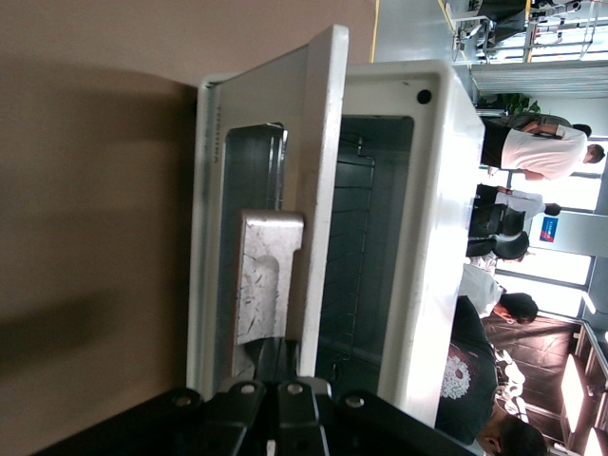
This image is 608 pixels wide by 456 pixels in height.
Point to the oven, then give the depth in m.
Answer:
(427, 238), 0.204 m

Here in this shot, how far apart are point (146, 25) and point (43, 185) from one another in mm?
132

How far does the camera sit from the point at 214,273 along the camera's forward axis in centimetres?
28.7

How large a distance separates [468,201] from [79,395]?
335mm

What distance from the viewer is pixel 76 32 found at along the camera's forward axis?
217 millimetres

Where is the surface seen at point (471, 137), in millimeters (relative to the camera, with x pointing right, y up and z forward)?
(120, 67, 267)

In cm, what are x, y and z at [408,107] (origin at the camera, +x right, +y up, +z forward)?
(5.4, 6.5, 19.6)

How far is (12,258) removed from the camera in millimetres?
207

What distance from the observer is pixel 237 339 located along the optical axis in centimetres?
14.2

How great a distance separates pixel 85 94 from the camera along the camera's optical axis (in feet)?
0.745

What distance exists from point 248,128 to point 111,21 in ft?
0.357

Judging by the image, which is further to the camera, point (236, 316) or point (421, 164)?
point (421, 164)

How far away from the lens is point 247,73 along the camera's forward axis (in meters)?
0.219

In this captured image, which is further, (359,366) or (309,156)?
(359,366)

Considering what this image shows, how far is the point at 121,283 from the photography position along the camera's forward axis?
0.271 m

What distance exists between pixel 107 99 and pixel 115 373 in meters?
0.201

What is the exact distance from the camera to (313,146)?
0.494 feet

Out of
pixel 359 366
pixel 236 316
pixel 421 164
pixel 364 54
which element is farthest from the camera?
pixel 364 54
